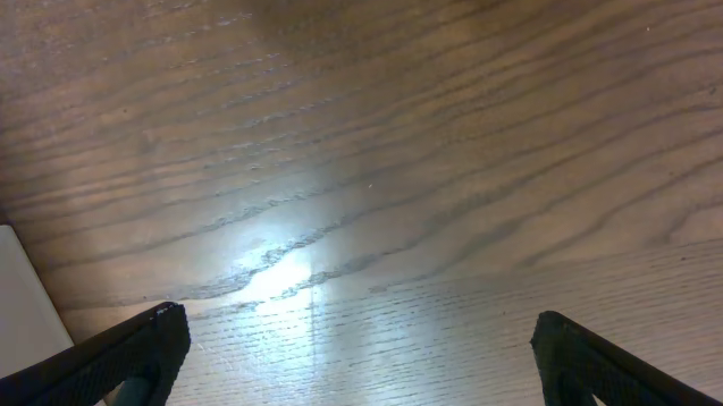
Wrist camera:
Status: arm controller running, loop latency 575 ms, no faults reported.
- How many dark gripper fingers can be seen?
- Two dark gripper fingers can be seen.
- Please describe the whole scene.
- The camera looks down at a brown wooden surface with dark wavy grain and a bright patch of reflected light. Black gripper fingers reach in from the lower left and lower right corners. Part of a pale, flat-looking object shows at the left edge.
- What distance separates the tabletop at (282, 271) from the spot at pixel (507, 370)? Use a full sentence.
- The spot at pixel (507, 370) lies at a distance from the tabletop at (282, 271) of about 6 inches.
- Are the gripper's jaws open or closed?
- The jaws are open, with a wide gap between them.
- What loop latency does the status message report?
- 575 ms
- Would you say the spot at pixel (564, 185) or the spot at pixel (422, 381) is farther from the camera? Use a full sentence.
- Of the spot at pixel (564, 185) and the spot at pixel (422, 381), the more remote from the camera is the spot at pixel (422, 381).
